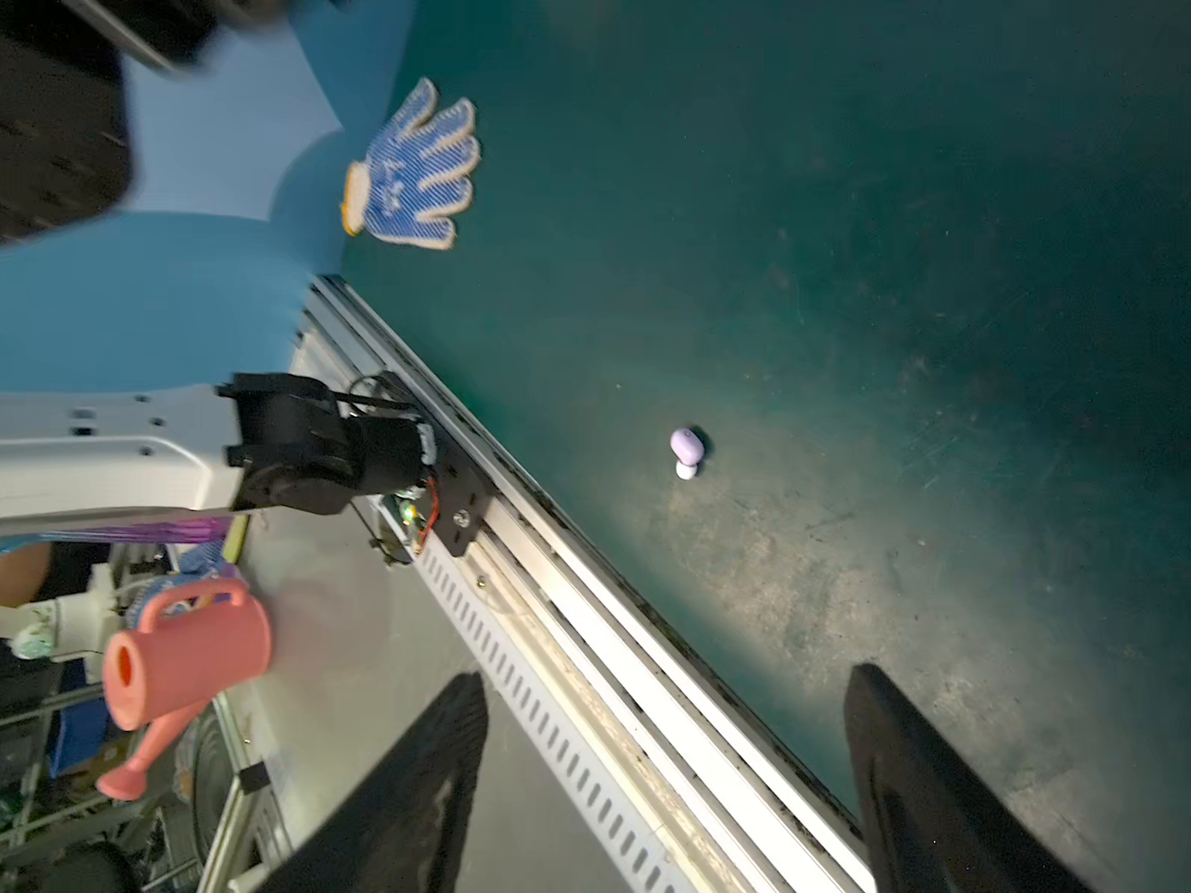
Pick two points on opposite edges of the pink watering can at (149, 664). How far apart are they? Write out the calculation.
Real size ≈ 12.2 cm
Opposite edges: (117, 632), (198, 713)
Apparent size = √((198 − 117)² + (713 − 632)²) = 115 px
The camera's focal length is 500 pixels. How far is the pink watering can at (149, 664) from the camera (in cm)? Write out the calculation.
Depth = focal length × real size ÷ apparent size = 500 × 12.2 ÷ 115 = 53.0 cm
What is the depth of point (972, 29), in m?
0.235
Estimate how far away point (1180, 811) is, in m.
0.182
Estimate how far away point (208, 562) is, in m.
0.731
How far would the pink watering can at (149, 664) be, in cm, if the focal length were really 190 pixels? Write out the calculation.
Depth = focal length × real size ÷ apparent size = 190 × 12.2 ÷ 115 = 20.2 cm
